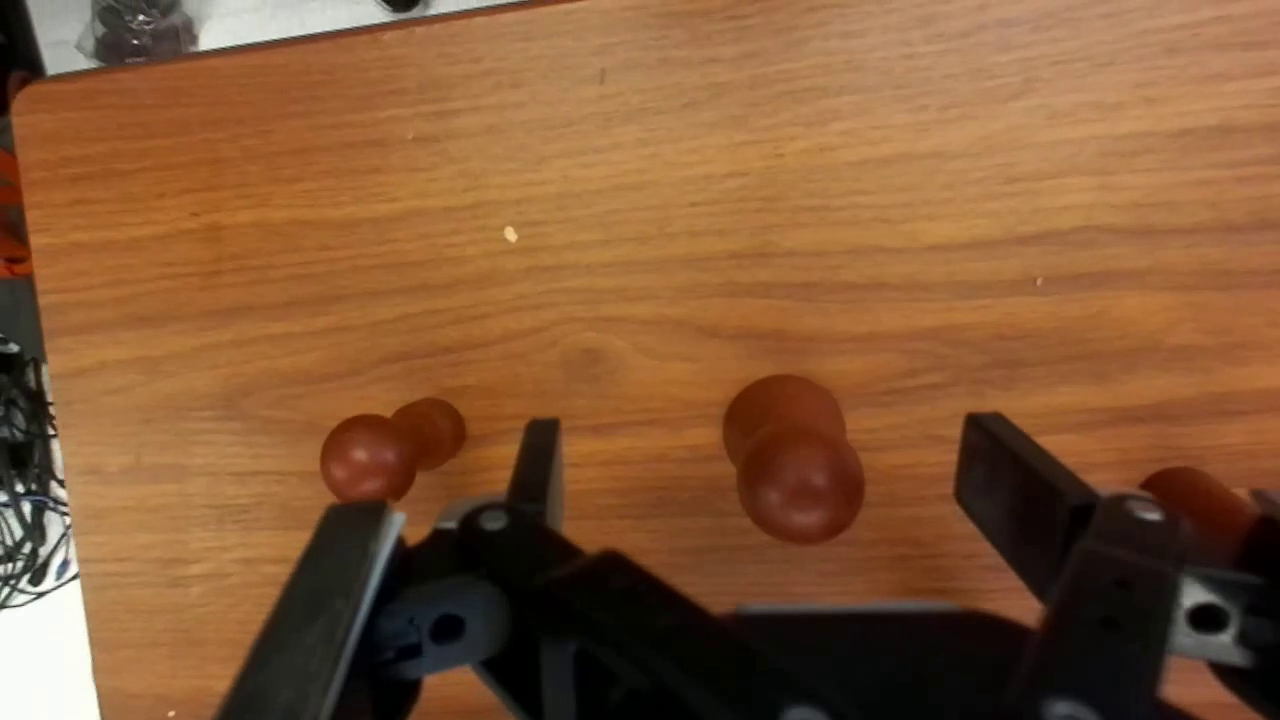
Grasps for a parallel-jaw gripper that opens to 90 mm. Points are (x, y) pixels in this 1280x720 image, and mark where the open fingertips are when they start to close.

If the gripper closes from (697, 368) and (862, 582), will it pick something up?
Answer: Yes

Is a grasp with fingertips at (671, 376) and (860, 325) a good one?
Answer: No

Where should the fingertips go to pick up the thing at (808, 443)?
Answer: [[703, 489], [891, 445]]

